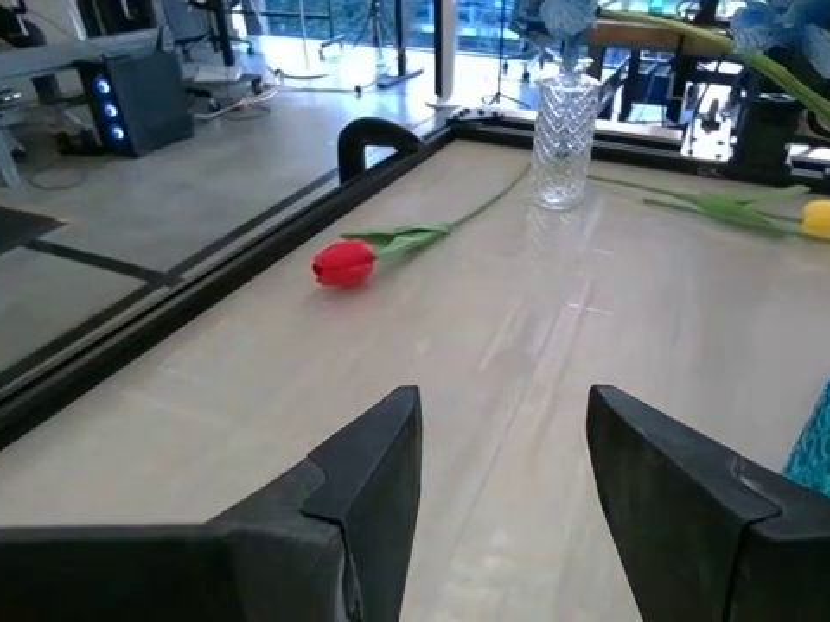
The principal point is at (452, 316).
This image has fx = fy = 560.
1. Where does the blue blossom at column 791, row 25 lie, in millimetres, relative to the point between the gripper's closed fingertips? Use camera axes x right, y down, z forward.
(96, -111, 65)
